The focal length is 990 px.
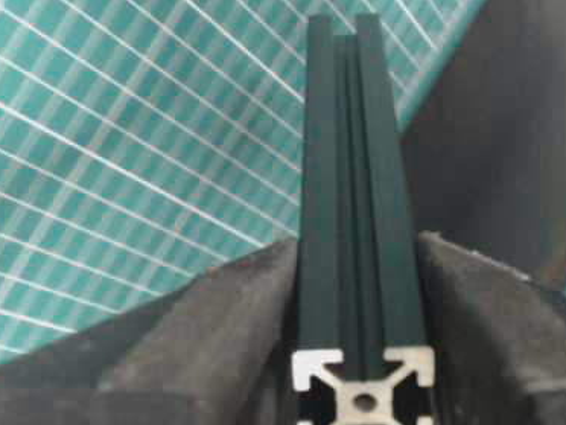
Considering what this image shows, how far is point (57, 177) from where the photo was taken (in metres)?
0.263

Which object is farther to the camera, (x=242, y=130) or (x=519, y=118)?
(x=519, y=118)

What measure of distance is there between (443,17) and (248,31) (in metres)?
0.108

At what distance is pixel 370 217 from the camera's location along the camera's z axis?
160mm

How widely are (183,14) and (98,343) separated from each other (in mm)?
184

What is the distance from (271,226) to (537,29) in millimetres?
178

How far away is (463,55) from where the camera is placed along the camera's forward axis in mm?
406

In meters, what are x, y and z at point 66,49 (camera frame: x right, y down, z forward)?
(-0.053, -0.040, 0.246)

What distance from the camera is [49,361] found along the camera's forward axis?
0.093 m

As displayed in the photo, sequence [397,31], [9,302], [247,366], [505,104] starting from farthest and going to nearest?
[505,104] → [397,31] → [9,302] → [247,366]

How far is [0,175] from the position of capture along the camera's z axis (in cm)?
24.9

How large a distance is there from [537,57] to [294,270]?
34.2cm

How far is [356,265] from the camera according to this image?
0.151 meters

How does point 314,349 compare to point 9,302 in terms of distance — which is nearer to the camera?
point 314,349

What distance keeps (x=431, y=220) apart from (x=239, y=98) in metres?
0.177

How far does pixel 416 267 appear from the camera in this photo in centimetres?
14.4

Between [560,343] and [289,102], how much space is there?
23.2 centimetres

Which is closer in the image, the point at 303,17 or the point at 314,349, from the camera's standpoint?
the point at 314,349

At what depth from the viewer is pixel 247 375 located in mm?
115

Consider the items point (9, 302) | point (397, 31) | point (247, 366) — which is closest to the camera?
point (247, 366)

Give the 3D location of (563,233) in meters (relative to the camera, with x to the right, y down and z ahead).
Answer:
(0.175, 0.013, 0.609)

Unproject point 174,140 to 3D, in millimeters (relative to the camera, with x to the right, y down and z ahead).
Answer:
(-31, -21, 290)

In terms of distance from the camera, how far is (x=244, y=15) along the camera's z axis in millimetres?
288
